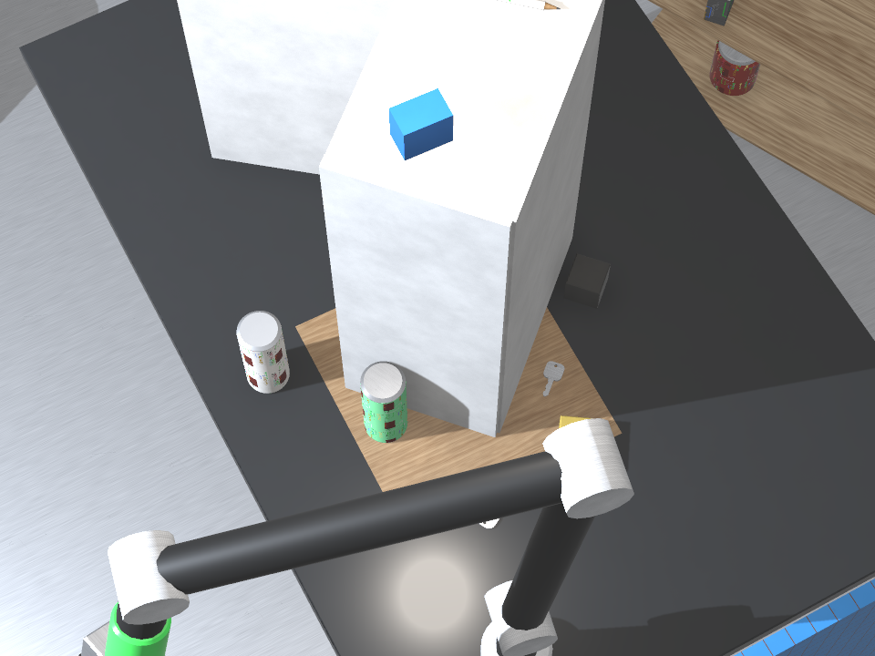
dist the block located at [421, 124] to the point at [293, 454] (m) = 0.62
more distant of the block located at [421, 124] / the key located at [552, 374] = key
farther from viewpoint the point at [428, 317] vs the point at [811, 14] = point at [811, 14]
